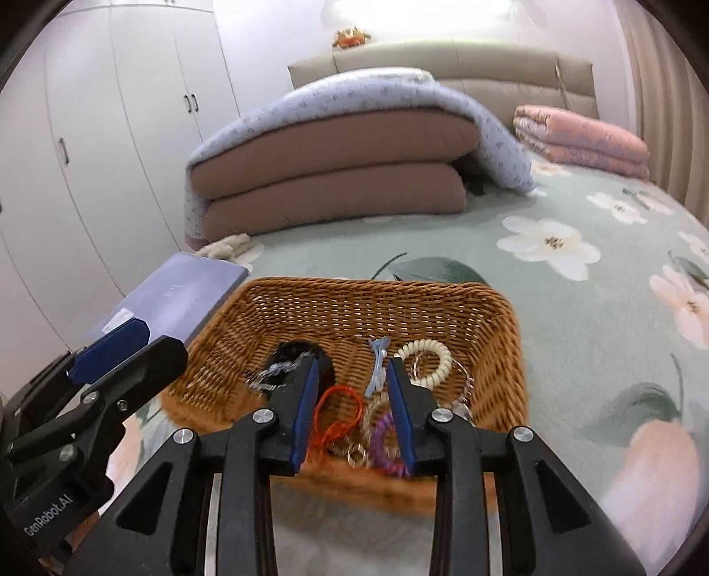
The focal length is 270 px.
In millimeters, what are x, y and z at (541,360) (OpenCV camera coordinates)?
(183, 63, 213)

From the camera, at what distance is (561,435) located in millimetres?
153

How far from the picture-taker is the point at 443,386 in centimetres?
21.1

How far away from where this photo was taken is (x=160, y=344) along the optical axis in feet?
0.303

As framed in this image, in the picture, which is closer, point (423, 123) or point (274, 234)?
point (423, 123)

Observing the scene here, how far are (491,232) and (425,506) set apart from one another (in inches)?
16.67

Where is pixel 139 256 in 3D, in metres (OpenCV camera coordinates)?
(-0.943, -0.171, 0.924)

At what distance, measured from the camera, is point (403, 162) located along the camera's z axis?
0.473 meters

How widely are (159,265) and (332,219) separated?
994 millimetres

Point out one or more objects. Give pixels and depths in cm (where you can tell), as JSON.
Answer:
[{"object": "purple coil", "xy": [380, 434], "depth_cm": 17.0}, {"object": "red cord", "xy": [339, 414]}, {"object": "pale blue clip", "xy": [377, 366], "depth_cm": 22.9}, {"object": "brown wicker basket", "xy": [336, 305], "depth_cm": 27.3}, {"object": "cream coil bracelet", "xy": [428, 354]}, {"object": "purple flat box", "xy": [186, 296], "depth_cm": 37.9}]

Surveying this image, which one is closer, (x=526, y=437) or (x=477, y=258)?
(x=526, y=437)

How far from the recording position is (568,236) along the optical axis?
1.179ft

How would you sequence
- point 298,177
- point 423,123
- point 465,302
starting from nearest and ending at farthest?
point 465,302, point 423,123, point 298,177

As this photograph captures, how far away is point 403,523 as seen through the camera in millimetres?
140

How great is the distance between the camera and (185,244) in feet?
3.886

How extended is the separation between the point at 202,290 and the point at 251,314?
16.1 cm

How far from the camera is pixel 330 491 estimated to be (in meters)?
0.121

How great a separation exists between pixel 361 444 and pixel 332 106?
0.518 metres
